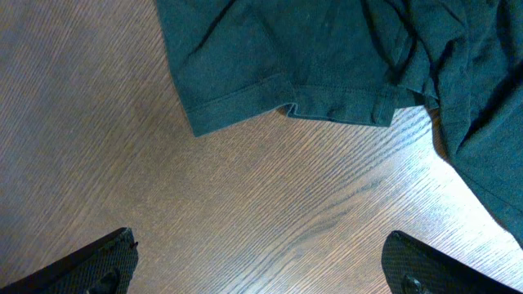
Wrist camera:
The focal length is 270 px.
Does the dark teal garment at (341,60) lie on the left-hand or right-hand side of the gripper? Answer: right
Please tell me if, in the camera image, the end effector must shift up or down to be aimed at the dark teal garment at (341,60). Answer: up
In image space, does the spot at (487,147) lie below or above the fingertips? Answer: above
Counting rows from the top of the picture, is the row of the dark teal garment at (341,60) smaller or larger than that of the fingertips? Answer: smaller
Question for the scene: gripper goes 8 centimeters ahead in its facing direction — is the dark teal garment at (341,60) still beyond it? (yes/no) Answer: yes
